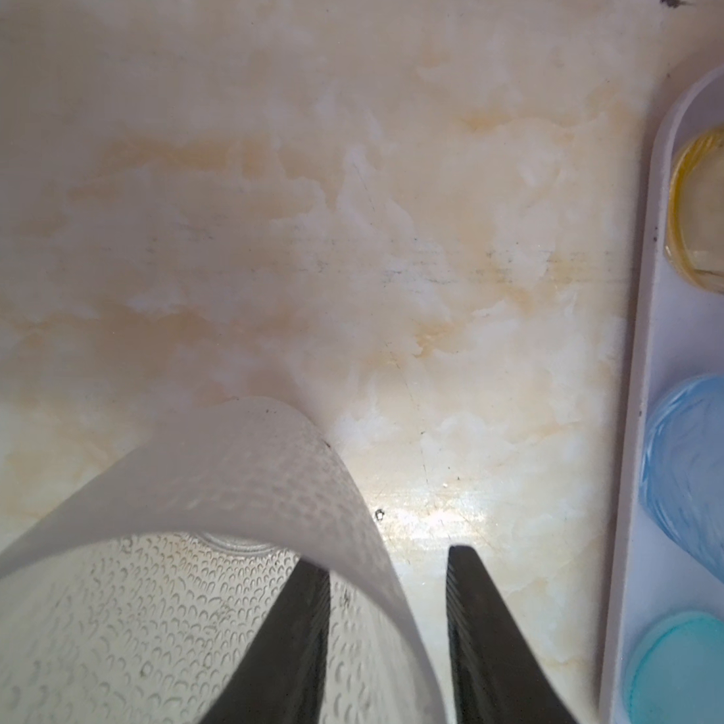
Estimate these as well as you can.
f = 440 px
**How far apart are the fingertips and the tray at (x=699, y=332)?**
157 mm

